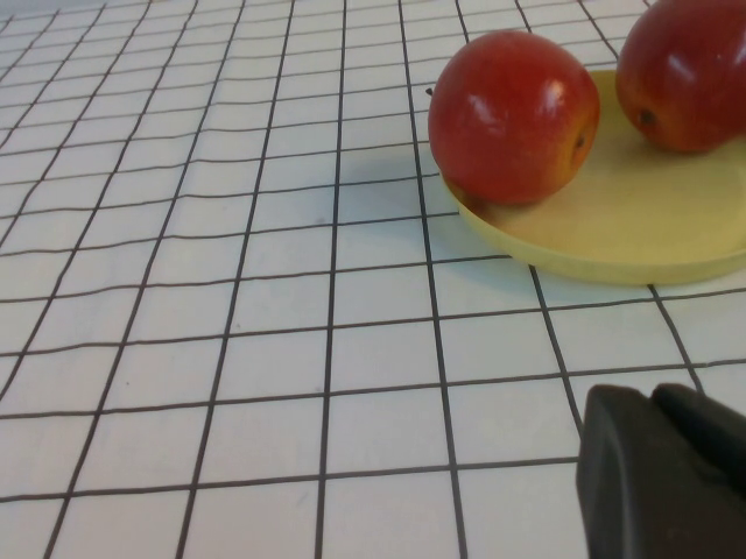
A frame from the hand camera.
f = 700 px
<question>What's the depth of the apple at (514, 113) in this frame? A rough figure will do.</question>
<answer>Estimated at 32 centimetres.</answer>
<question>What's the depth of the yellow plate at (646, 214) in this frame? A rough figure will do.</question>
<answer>Estimated at 35 centimetres.</answer>
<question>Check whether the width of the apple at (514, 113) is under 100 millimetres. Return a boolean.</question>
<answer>True</answer>
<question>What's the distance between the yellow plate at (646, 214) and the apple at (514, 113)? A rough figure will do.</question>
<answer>I'd say 9 centimetres.</answer>
